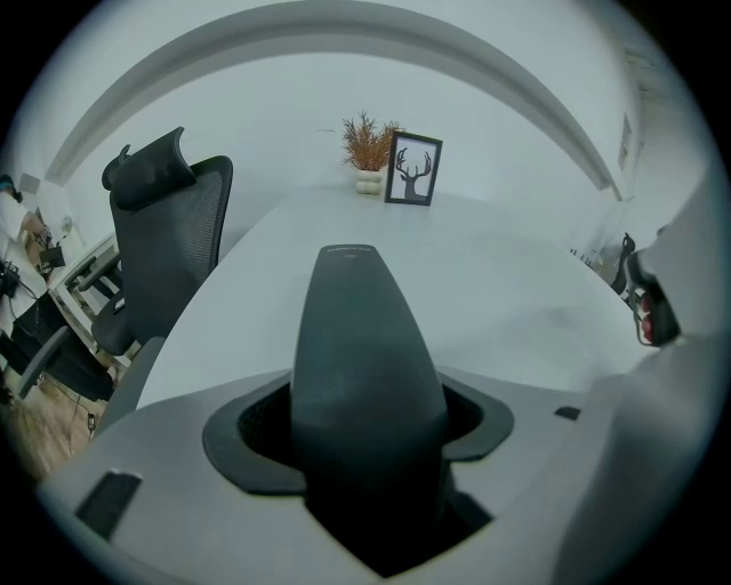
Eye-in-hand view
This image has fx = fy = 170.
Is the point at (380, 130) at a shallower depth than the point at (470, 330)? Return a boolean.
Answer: false
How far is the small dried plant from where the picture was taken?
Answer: Looks like 461 mm.
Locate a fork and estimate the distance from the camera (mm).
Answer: This image doesn't seem to have a fork in it.
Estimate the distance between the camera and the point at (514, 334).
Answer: 137 mm from the camera.
